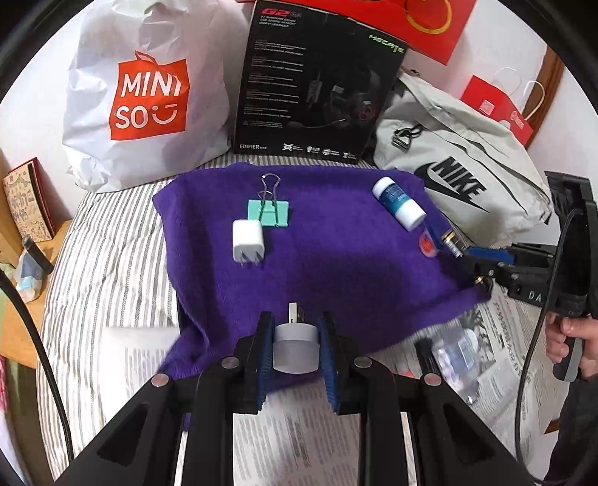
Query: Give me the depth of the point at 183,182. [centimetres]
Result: 21.1 centimetres
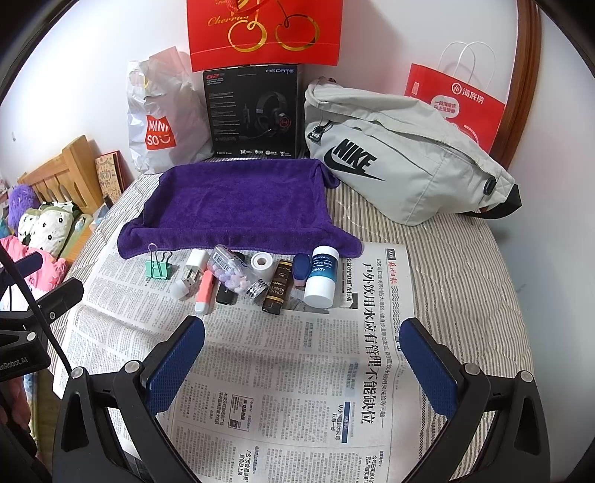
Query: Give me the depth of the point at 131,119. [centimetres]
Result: 36.2 centimetres
